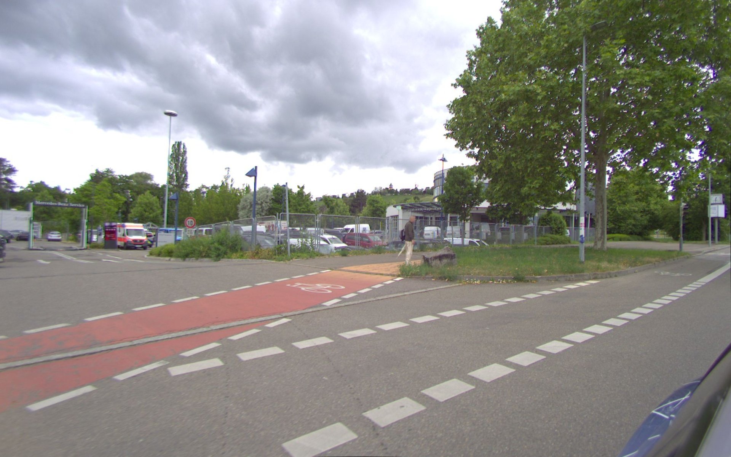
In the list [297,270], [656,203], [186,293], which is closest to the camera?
[186,293]

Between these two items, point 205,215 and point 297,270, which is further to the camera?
point 205,215

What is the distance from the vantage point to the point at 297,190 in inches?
2368

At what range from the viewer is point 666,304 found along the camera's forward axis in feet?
23.9

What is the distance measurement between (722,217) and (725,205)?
4.35 feet

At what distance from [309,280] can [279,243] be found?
5.79m

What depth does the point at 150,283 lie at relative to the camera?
8.64 metres

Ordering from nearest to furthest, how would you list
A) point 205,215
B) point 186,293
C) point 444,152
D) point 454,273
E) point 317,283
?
point 186,293, point 317,283, point 454,273, point 444,152, point 205,215

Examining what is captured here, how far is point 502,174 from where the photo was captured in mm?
19520

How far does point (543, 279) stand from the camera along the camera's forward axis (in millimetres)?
10501

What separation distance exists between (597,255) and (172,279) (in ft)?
51.2

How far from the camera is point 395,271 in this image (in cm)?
1140

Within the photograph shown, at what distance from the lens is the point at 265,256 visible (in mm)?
14708

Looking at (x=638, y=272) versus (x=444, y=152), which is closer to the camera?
(x=638, y=272)

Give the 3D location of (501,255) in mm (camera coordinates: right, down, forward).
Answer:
(5435, 1157, 14612)

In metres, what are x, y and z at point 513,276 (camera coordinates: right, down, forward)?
(4.21, 1.38, 10.44)

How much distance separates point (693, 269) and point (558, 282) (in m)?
7.28

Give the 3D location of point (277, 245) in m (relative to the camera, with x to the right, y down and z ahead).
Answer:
(-3.26, 0.82, 14.81)

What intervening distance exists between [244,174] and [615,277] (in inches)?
571

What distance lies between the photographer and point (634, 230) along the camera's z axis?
57.1m

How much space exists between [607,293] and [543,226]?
3116 cm

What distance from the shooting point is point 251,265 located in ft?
40.6

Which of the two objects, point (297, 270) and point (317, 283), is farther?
point (297, 270)
